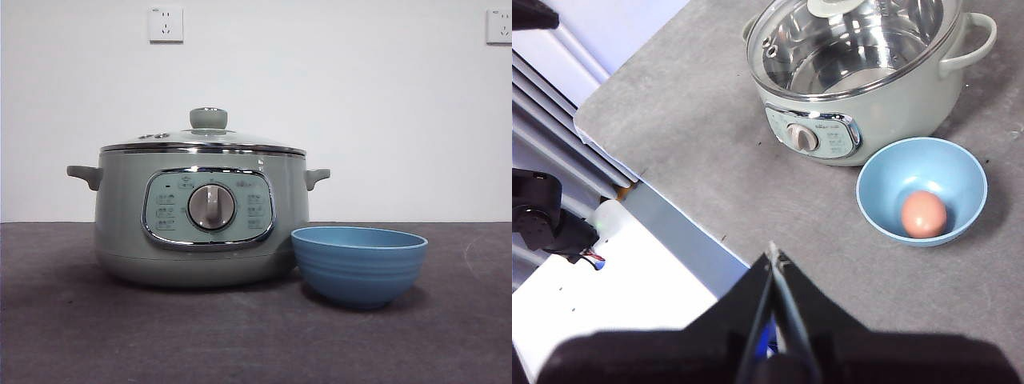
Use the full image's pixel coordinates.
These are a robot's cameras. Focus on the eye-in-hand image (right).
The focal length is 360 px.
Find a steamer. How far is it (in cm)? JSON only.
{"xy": [880, 105], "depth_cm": 35.6}
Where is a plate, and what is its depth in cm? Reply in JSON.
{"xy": [888, 180], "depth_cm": 40.7}
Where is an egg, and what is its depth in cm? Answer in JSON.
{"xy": [924, 213], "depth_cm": 36.1}
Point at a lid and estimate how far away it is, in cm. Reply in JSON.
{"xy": [852, 40], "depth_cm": 48.7}
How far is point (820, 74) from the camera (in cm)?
50.5
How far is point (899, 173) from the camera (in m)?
0.41
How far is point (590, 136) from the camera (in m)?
0.72
